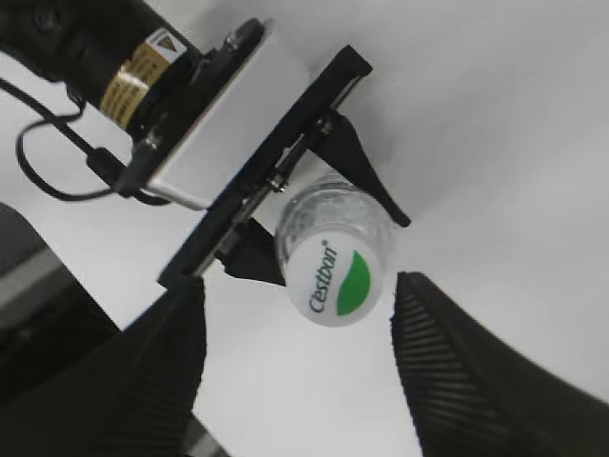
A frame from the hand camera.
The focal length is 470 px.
<question>Is the white cap right of the gripper or left of it? Reply in plain English.</question>
<answer>Measured against the claw, the white cap lies right.</answer>
<question>Is the bottle right of the gripper or left of it? Reply in plain English.</question>
<answer>Measured against the claw, the bottle lies right.</answer>
<question>With 1 centimetre more along my pointing direction, would I still be short of the bottle? Write 1 for yes and 0 for no.</question>
<answer>1</answer>
